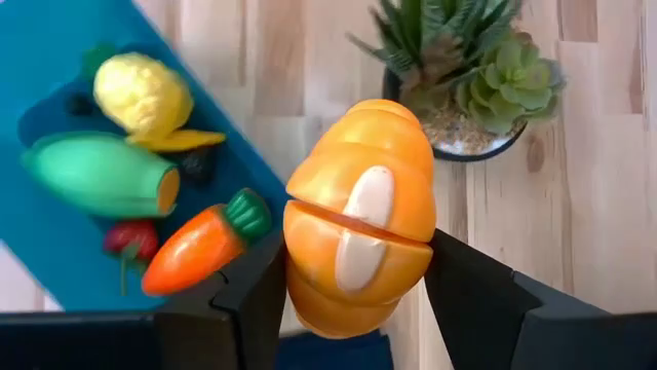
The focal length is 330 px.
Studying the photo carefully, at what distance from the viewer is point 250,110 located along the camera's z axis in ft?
0.82

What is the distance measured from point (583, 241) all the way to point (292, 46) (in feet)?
0.97

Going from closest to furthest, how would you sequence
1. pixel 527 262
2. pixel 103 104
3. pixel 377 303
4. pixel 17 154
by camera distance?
1. pixel 377 303
2. pixel 103 104
3. pixel 17 154
4. pixel 527 262

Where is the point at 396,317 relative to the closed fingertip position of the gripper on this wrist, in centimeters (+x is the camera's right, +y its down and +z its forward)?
(4.2, 8.2, 15.0)

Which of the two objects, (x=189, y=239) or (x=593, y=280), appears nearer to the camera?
(x=189, y=239)

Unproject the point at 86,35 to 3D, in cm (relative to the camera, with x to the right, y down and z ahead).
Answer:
(-16.9, -10.6, 22.8)

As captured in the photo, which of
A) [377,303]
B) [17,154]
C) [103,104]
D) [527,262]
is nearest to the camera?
[377,303]

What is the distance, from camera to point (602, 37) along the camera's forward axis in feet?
0.98

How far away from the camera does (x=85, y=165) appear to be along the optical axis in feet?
0.62

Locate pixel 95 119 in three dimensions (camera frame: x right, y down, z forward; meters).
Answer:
(-0.163, -0.047, 0.229)

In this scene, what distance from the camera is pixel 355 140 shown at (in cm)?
9.1

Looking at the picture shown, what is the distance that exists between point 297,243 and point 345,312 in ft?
0.07

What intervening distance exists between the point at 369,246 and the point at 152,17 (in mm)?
254

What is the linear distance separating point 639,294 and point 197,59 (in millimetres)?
421

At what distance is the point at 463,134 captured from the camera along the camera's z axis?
212mm

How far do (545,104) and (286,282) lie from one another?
0.19m

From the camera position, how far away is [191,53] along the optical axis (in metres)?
0.24

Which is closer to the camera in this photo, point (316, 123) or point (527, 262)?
point (316, 123)

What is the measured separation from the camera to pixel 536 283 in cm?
7.0

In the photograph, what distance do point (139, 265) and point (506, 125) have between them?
9.66 inches

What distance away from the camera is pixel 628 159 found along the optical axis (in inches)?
11.74

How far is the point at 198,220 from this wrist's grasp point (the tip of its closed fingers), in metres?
0.14

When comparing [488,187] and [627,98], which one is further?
[627,98]

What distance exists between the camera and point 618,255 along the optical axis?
0.29 metres

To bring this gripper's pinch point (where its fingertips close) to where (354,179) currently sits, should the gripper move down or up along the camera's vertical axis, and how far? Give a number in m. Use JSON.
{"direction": "up", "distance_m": 0.021}

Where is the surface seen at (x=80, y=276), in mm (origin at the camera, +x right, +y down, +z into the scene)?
(-171, 61, 225)

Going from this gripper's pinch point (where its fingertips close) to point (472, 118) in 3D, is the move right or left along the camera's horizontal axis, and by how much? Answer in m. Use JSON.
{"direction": "right", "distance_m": 0.079}
